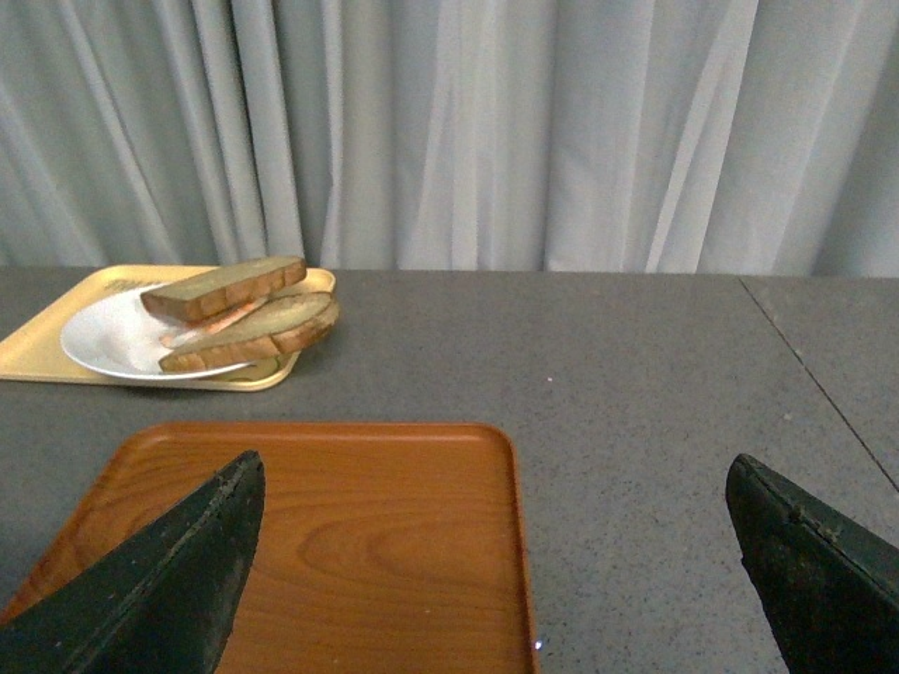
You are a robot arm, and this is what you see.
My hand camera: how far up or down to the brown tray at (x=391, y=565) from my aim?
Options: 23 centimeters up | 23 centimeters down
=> 23 centimeters down
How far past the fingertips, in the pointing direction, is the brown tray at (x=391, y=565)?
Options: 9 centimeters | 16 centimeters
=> 16 centimeters
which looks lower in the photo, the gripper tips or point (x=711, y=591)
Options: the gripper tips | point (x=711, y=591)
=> point (x=711, y=591)
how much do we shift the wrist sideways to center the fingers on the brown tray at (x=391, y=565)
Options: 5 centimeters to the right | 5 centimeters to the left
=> 5 centimeters to the left
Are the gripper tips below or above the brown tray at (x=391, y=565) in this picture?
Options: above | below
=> above
